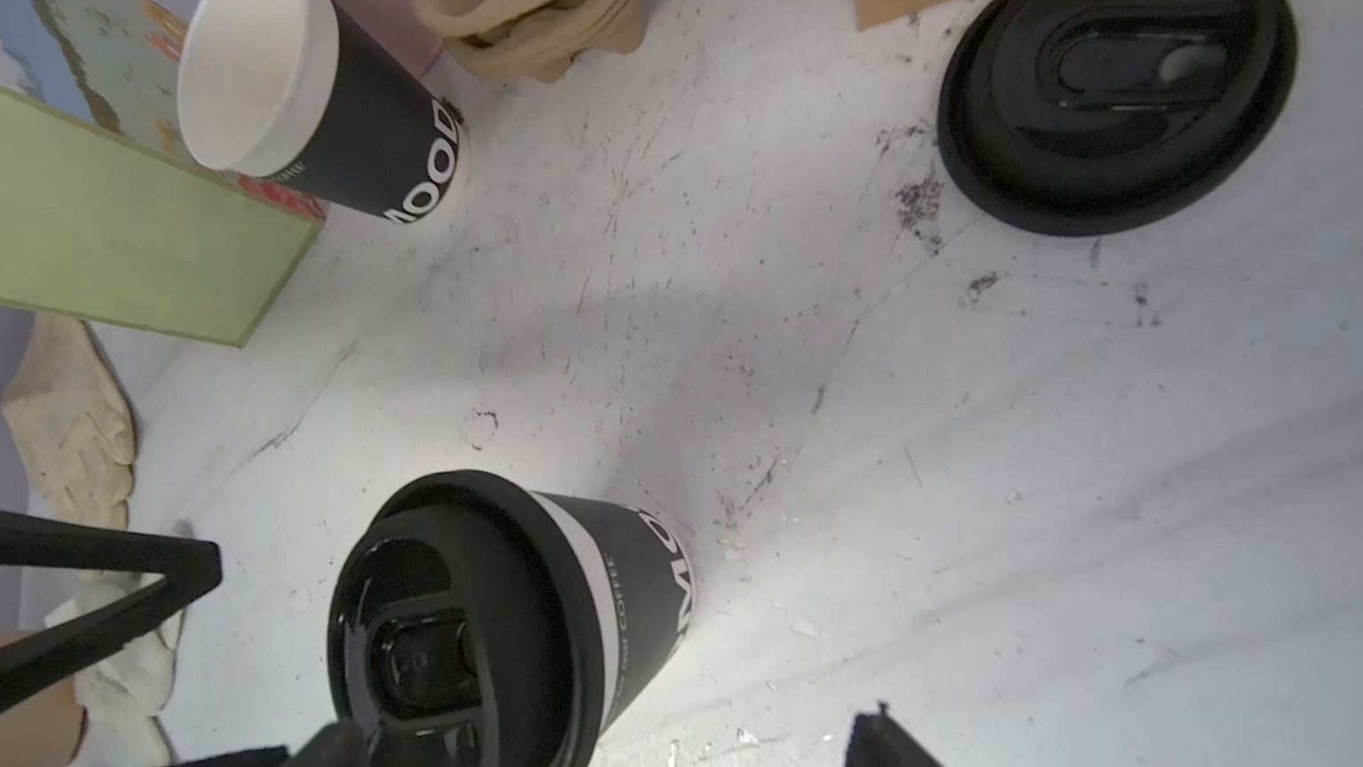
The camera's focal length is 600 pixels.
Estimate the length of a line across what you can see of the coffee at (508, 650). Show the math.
Physical size ≈ 7.9 cm
Edge pixels: (358, 541), (610, 725)
Apparent size = √((610 − 358)² + (725 − 541)²) = 312 px
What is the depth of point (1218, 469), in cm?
17.5
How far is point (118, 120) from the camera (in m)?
0.291
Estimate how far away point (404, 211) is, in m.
0.314
